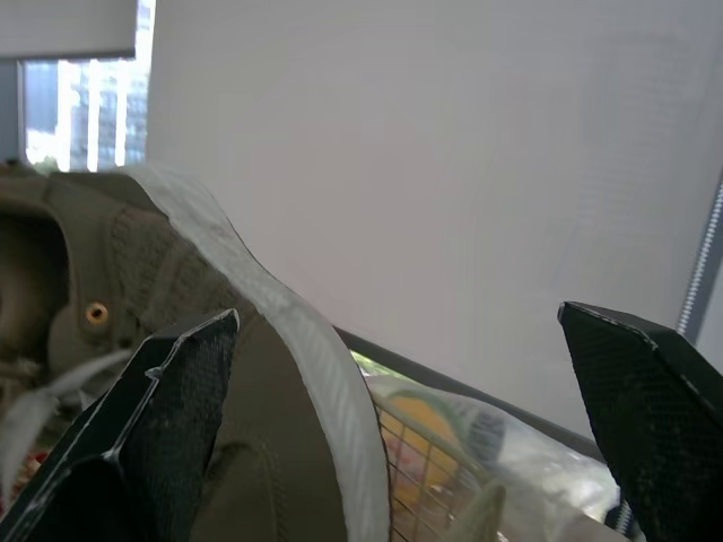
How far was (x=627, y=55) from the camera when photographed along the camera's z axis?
0.449 m

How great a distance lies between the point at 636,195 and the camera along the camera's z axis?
455mm

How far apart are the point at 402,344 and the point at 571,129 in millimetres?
371

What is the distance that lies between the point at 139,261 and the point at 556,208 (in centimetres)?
48.9

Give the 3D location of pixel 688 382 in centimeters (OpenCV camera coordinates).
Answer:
(4.9, 1.6, 6.5)

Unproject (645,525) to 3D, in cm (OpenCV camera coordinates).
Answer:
(4.8, 4.3, 7.4)

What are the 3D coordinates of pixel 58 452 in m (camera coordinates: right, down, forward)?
(-0.042, 0.025, 0.060)

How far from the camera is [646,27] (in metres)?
0.434

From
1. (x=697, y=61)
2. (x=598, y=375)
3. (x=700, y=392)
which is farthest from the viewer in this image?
(x=697, y=61)

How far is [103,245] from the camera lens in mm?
136

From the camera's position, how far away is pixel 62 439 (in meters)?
0.062

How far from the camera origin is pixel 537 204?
20.87 inches

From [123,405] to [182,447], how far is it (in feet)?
0.052

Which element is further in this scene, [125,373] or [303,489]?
[303,489]

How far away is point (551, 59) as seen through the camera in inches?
19.60

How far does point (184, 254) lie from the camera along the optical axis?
0.130 metres

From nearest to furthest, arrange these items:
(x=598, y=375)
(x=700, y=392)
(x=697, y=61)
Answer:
(x=700, y=392) → (x=598, y=375) → (x=697, y=61)

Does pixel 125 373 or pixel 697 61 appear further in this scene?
pixel 697 61

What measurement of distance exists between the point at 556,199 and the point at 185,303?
0.486m

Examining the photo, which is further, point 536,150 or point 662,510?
point 536,150

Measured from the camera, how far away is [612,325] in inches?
3.26

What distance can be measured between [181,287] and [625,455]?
0.117m

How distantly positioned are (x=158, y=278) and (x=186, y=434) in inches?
2.67
